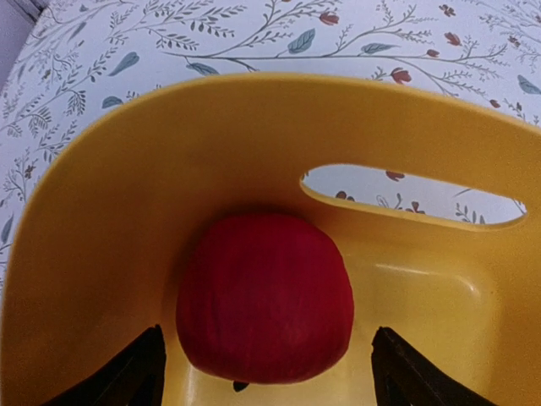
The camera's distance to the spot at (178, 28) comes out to 21 centimeters.
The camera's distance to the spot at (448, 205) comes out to 15 centimeters.
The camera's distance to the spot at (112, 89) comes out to 20 centimeters.
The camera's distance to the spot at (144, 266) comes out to 10 centimeters.
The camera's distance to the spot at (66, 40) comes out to 24 centimeters.
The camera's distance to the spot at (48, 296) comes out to 6 centimeters.
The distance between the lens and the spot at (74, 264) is 7 centimeters.
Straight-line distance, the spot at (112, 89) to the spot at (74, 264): 19 centimeters.
